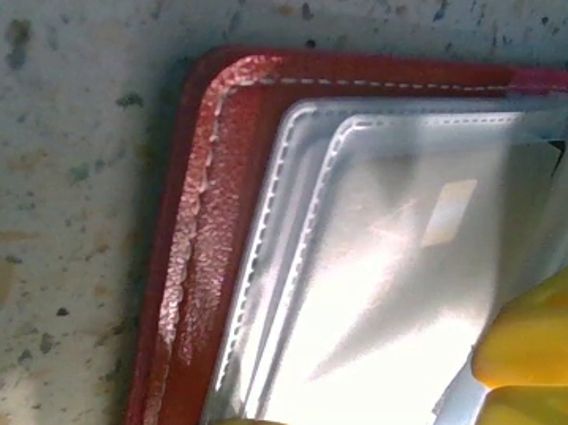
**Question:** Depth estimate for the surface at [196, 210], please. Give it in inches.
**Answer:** Looking through the camera, the surface at [196, 210] is about 2.7 inches away.

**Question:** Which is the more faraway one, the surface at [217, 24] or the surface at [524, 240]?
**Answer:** In terms of distance to the camera, between the surface at [217, 24] and the surface at [524, 240] the larger belongs to the surface at [524, 240].

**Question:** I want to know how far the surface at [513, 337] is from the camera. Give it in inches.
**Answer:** The distance between the lens and the surface at [513, 337] is 4.7 inches.

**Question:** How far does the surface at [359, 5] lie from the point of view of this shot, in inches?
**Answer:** In camera coordinates, the surface at [359, 5] has a depth of 3.1 inches.

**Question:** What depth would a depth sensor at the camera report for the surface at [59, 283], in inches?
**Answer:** From the lens, the surface at [59, 283] is about 2.6 inches away.

